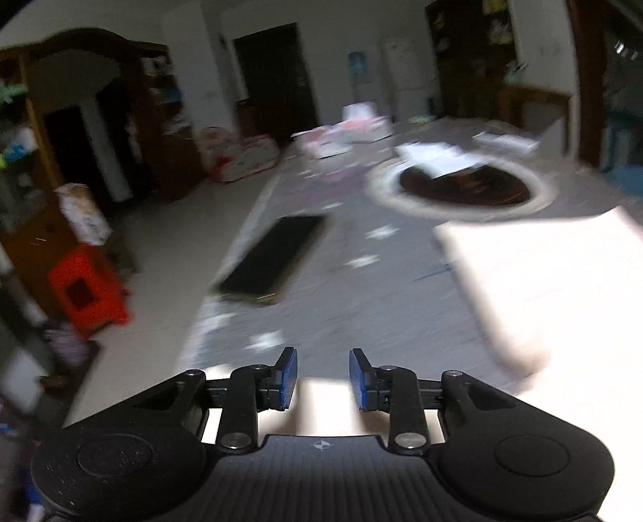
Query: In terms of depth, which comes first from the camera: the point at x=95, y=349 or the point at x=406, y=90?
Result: the point at x=95, y=349
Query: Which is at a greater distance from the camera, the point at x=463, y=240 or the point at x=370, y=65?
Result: the point at x=370, y=65
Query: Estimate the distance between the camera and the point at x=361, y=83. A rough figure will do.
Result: approximately 13 feet
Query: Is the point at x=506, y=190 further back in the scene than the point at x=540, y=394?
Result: yes
